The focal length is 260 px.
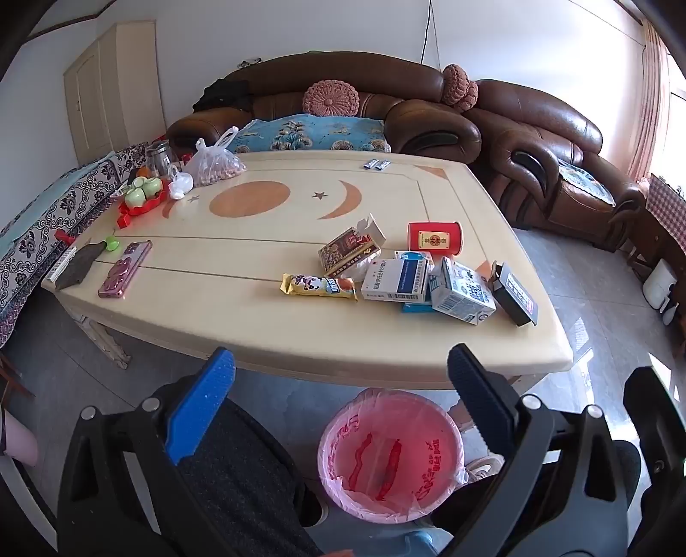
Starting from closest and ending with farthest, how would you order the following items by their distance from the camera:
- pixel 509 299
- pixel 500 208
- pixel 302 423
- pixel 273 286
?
pixel 509 299 < pixel 273 286 < pixel 302 423 < pixel 500 208

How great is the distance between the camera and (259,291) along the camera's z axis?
381 millimetres

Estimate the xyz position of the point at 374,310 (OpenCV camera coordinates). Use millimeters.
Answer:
(43, 47, 356)

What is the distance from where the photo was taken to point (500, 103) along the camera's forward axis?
1324 millimetres

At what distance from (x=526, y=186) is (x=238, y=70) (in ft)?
7.126

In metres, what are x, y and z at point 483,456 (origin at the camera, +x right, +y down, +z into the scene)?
(0.392, 0.506, 0.528)

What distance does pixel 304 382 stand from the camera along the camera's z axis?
741 mm

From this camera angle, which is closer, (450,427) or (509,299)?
(509,299)

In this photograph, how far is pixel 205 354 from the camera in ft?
1.082

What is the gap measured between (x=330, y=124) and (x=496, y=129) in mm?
937

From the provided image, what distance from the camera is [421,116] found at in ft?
3.459

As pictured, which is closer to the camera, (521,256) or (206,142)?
(521,256)

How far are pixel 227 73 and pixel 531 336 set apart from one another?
262.5 centimetres

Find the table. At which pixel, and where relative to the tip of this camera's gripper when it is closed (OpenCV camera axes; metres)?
(257, 334), offset (-0.111, 0.042, 0.195)

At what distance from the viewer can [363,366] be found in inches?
11.96

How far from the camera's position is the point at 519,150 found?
104.0 cm

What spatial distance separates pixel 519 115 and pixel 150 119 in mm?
3260

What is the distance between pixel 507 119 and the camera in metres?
1.281
